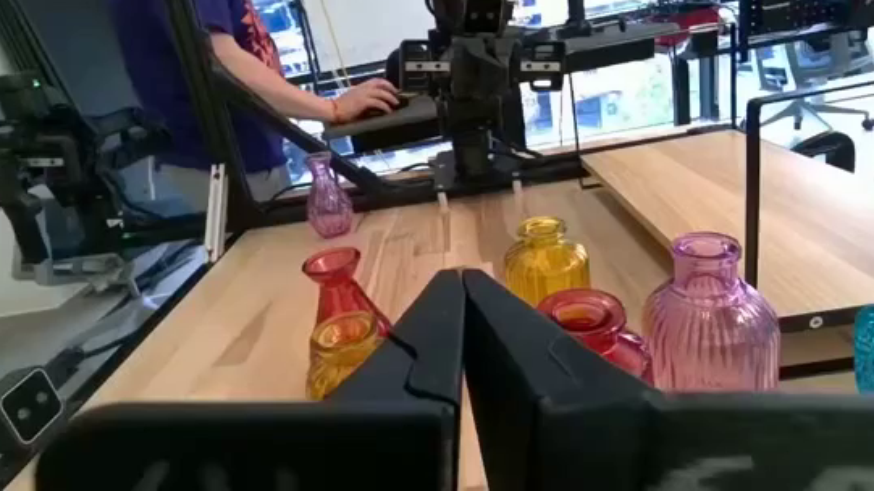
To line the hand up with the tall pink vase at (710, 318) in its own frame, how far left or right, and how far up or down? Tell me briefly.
Move 12.5 cm right and 7.9 cm down.
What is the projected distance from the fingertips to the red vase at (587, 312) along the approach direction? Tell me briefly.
Looks like 8.6 cm.
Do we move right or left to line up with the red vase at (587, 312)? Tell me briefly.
right
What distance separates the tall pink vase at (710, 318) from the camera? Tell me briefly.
It's roughly 23.8 cm from the lens.
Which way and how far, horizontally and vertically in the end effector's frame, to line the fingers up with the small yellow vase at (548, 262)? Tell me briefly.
Move 8.1 cm right and 11.1 cm down.
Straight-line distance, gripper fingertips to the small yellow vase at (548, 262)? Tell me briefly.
Around 26.5 cm, I'd say.
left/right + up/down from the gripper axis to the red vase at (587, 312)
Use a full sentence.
It's 5.9 cm right and 6.1 cm down in the gripper's frame.
